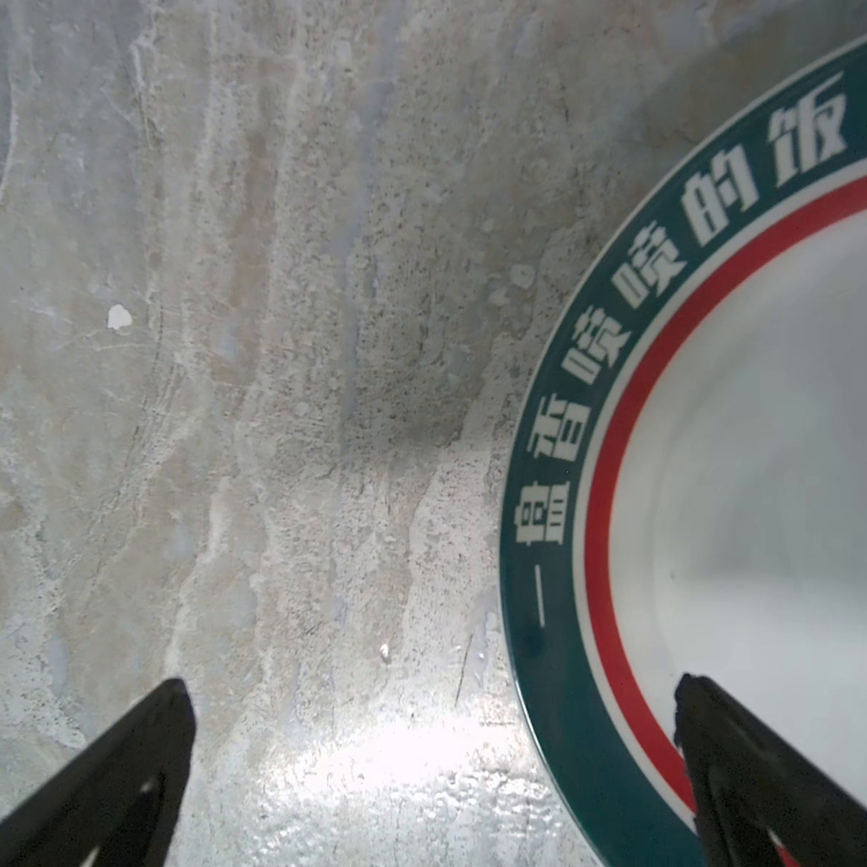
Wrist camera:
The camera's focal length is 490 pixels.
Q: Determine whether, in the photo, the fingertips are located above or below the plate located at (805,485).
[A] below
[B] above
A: [A]
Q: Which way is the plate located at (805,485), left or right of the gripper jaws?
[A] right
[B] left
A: [A]
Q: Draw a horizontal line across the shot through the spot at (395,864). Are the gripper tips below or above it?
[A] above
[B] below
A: [A]
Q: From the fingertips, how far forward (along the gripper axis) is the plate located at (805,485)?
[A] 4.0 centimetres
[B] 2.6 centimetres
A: [A]
